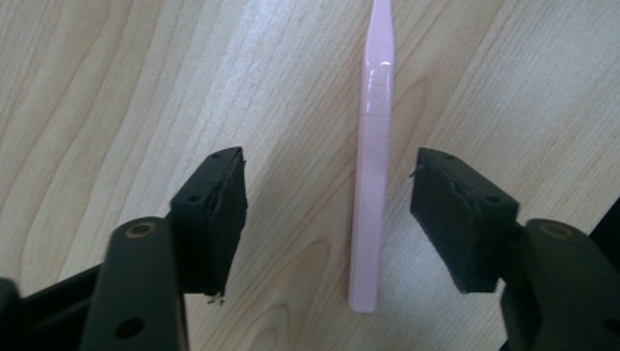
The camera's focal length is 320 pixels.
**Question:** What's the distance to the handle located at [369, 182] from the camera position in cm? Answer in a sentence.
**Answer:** Its depth is about 13.0 centimetres.

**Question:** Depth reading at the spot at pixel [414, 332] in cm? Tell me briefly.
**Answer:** 14.9 centimetres.

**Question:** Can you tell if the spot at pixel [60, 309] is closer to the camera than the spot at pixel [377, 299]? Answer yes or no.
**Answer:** Yes.

